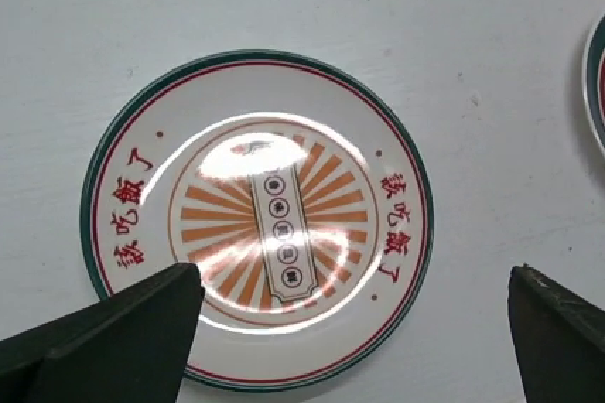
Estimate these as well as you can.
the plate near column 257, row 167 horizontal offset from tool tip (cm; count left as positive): +6
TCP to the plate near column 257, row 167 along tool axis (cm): 13
